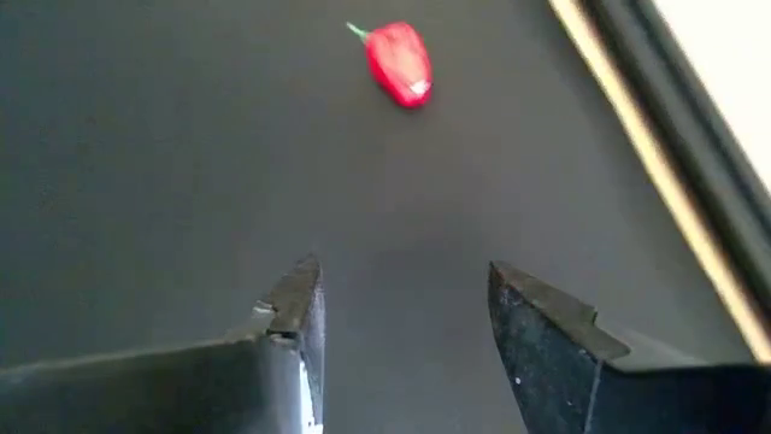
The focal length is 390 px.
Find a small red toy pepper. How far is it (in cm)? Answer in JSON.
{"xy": [398, 54], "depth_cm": 18.7}
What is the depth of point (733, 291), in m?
0.177
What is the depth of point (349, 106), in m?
0.208
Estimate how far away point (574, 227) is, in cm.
18.9
